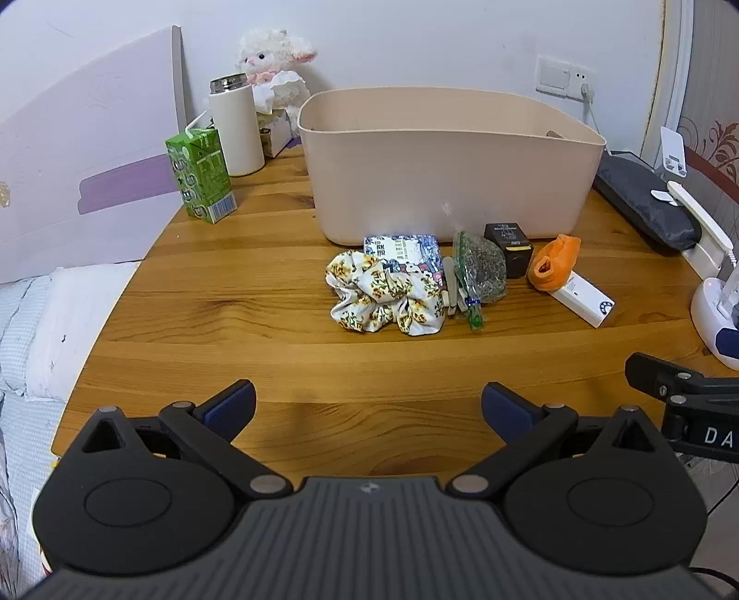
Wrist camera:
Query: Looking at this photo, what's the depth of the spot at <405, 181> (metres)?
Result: 0.263 m.
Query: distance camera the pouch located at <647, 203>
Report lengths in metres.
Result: 0.328 m.
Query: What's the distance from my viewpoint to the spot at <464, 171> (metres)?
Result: 0.256 m.
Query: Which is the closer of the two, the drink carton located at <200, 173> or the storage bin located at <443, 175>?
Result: The storage bin.
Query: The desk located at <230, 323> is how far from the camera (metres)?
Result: 0.263 m.
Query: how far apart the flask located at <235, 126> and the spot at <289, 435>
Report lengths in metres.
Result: 0.423 m.
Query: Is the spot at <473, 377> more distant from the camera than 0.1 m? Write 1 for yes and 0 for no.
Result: 1
